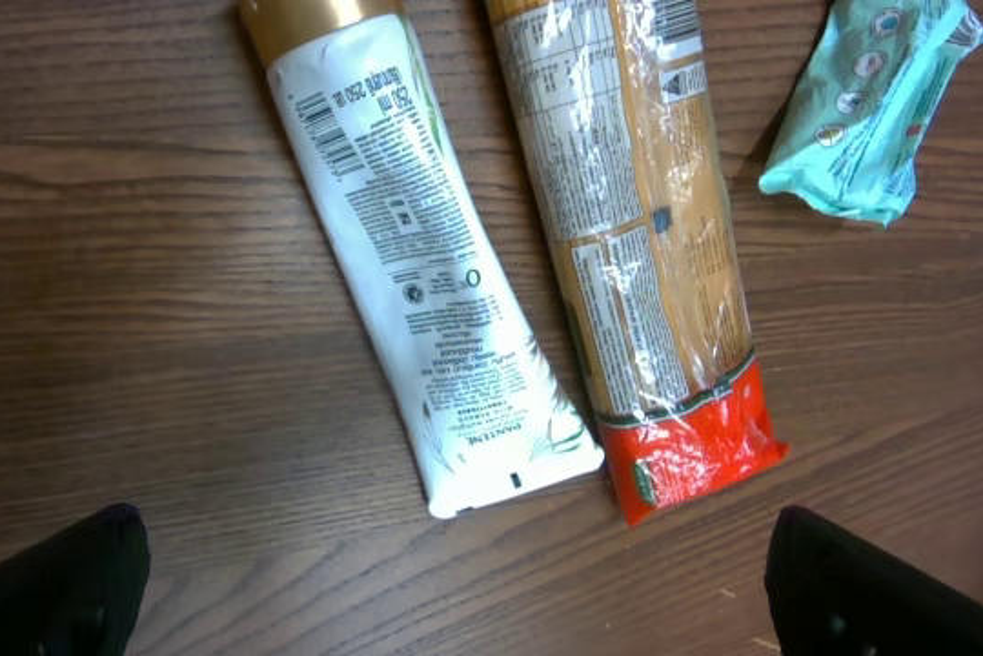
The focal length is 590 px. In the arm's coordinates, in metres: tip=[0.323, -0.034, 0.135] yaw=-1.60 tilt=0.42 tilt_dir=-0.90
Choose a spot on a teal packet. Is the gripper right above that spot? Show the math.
Teal packet: at (896, 42)
Spot straight below the gripper: (324, 347)
Offset right in the image ≈ 0.248 m
Offset up in the image ≈ 0.130 m
Image right, in the arm's axes = (cos(yaw), sin(yaw)) = (cos(-1.60), sin(-1.60)) = (-0.029, -1.000)
Image up, in the arm's axes = (-sin(yaw), cos(yaw)) = (1.000, -0.029)
Move = offset right * image right + offset up * image up = 0.248 * (-0.029, -1.000) + 0.130 * (1.000, -0.029) = (0.123, -0.252) m
Target = tip + move = (0.323, -0.034) + (0.123, -0.252) = (0.446, -0.286) m
Length of the move = sqrt(0.123^2 + (-0.252)^2) = 0.280 m
Lined up (within 0.02 m)? 0.280 >= 0.02, so no
